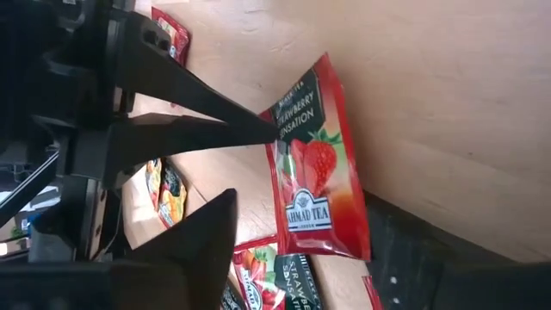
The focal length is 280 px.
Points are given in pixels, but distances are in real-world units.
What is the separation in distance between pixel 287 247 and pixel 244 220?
4.2cm

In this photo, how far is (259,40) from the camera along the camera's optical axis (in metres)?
0.133

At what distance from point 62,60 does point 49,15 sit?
0.016 m

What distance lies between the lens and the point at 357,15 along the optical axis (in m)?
0.094

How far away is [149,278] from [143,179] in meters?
0.292

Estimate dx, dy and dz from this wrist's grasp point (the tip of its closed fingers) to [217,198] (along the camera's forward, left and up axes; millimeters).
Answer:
(-19, 29, 4)

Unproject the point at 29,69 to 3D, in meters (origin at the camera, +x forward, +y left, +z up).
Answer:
(0.104, 0.092, 0.032)

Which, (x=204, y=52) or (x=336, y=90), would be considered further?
(x=204, y=52)

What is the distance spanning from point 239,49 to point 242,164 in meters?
0.063

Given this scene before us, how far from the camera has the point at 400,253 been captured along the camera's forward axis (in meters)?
0.074

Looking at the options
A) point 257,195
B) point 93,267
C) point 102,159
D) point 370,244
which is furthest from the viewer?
point 257,195

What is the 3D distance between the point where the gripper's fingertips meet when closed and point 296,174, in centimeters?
1.6

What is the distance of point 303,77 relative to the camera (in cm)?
11.4

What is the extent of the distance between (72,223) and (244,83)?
112mm

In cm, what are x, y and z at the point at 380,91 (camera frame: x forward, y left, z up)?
(9.1, -3.5, 2.0)

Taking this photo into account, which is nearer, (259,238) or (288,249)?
(288,249)

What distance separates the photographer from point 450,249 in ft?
0.206

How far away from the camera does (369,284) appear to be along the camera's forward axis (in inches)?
4.26

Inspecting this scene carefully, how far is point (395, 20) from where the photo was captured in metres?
0.085

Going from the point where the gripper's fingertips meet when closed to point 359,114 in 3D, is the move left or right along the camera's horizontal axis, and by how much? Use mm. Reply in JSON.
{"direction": "right", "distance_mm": 19}

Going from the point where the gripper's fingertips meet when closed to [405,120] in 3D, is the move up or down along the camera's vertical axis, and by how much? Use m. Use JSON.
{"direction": "up", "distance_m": 0.029}

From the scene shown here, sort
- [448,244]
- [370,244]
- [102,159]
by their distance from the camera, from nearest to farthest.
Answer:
[448,244]
[370,244]
[102,159]

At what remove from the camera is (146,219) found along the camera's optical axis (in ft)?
1.031

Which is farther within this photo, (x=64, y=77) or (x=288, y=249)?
(x=288, y=249)

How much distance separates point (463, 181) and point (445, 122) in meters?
0.017

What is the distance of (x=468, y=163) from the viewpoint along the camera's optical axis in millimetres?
75

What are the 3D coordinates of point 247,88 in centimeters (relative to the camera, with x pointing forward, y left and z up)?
(14.6, 1.4, 3.4)
